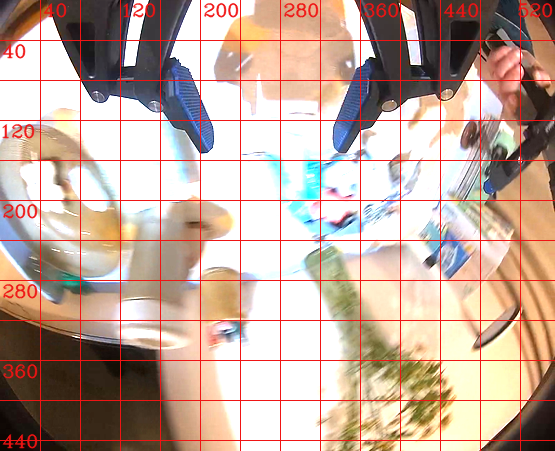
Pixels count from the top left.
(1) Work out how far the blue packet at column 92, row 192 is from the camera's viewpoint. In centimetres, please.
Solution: 19.2 centimeters
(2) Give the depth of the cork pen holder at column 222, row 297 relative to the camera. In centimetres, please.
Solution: 36.1 centimeters
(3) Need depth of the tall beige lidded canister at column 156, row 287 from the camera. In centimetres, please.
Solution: 15.7 centimeters
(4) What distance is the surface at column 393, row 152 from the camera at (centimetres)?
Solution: 33.8 centimeters
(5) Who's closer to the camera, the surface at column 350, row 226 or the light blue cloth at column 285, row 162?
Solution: The light blue cloth at column 285, row 162
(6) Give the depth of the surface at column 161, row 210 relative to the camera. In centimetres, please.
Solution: 22.5 centimeters
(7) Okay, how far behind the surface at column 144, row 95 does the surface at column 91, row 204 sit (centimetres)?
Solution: 13.7 centimeters
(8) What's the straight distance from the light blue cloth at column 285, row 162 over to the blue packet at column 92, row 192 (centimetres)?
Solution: 25.3 centimeters
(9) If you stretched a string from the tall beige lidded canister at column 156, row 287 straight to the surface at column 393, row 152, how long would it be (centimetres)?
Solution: 40.3 centimeters
